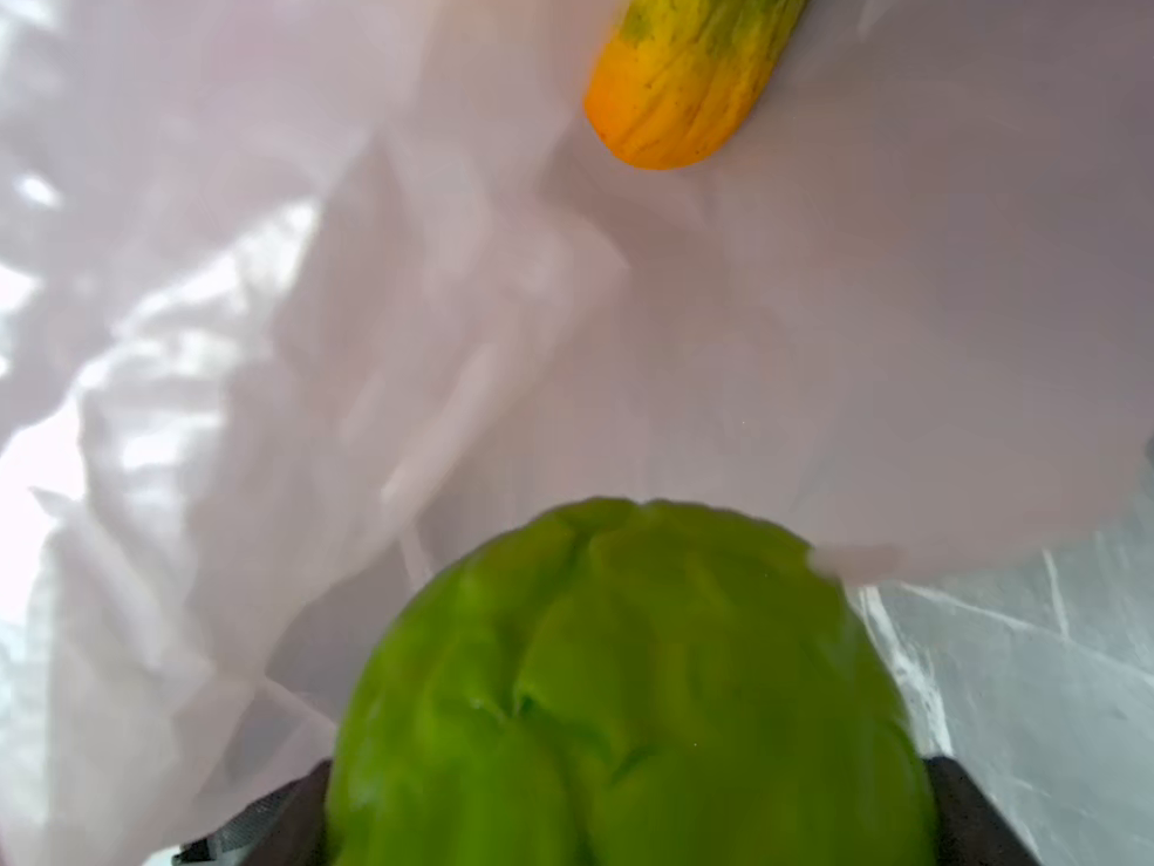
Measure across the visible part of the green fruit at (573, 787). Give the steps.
Physical size ≈ 5.8 cm
Edges: (329, 787), (929, 787)
Size in pixels = 929 - 329 = 600 px
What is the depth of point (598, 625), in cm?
7.6
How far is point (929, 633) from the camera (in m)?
0.182
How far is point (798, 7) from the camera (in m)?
0.174
